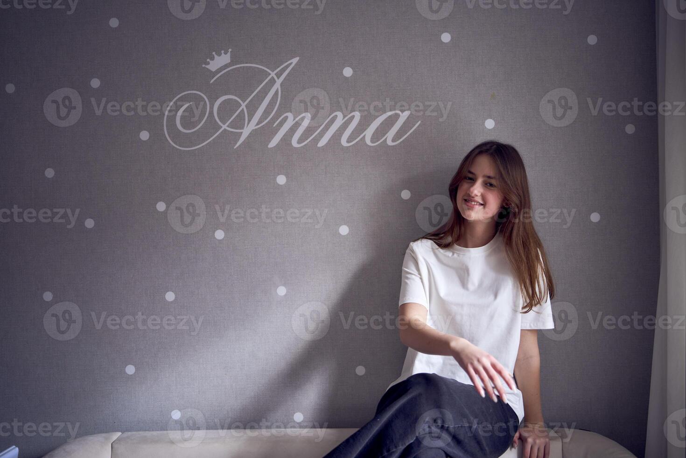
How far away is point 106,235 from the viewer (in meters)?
1.53

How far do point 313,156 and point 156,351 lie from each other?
869 mm

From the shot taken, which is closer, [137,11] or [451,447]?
[451,447]

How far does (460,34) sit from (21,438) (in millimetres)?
2070

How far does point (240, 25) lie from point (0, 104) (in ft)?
2.90

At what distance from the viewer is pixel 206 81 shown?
151 cm

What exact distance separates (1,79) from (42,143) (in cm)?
27

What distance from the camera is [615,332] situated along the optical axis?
1.48 m

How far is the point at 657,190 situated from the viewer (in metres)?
1.46

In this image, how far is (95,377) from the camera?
5.05 ft

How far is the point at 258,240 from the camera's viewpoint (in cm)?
151

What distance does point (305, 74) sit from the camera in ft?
4.91

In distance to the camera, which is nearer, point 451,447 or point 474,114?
point 451,447

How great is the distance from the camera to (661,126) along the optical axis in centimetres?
139

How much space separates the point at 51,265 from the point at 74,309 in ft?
0.56

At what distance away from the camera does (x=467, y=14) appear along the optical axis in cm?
148

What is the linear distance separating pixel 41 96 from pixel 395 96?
123 centimetres

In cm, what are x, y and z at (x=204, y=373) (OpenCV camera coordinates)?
(-48, 50, 153)

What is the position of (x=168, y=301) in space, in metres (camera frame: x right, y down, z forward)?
(-0.60, 0.25, 1.53)

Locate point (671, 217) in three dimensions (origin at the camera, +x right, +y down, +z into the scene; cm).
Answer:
(96, -3, 129)

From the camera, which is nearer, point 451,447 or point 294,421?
point 451,447
